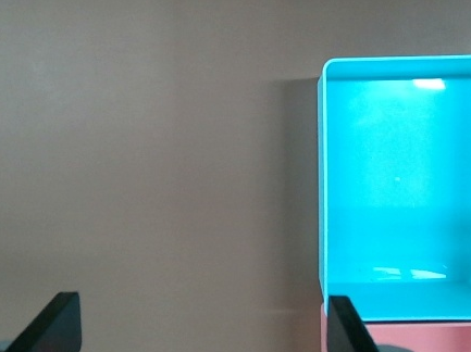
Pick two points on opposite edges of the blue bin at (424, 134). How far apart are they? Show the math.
Real span ~ 32.4 cm
Edge pixels: (423, 57), (423, 319)
Span in the image = 319 - 57 = 262 px
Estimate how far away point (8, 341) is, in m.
0.636
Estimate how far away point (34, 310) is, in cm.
63.3
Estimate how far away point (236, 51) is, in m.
0.601
